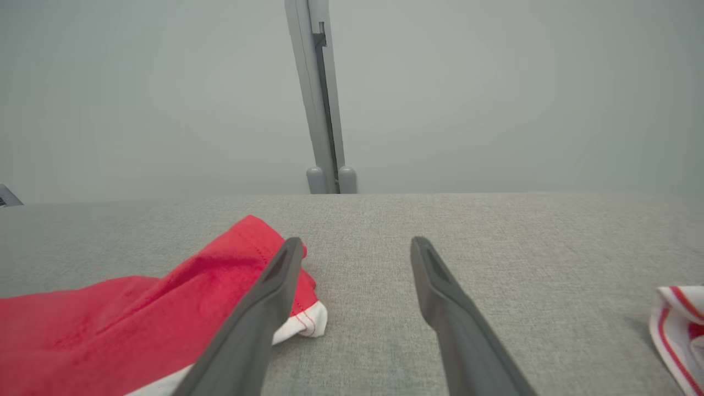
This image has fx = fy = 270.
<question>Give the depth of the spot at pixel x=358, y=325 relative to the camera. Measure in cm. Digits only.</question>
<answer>16.2</answer>
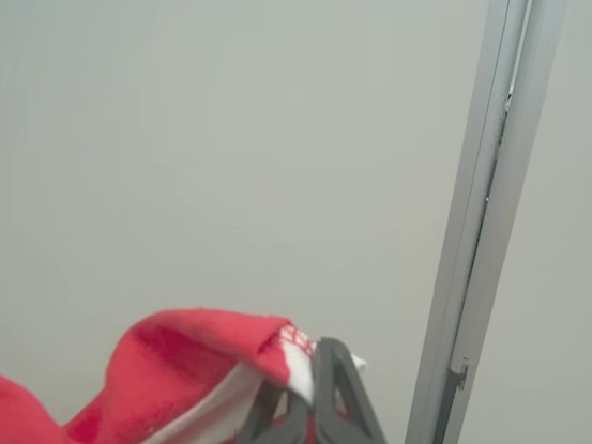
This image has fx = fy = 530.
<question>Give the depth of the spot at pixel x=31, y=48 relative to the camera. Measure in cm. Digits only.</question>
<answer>91.6</answer>
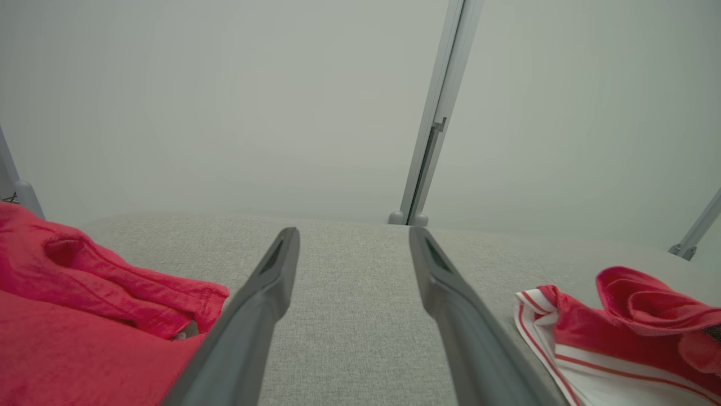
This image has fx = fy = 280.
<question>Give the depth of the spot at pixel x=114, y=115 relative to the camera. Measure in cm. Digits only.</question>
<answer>59.7</answer>
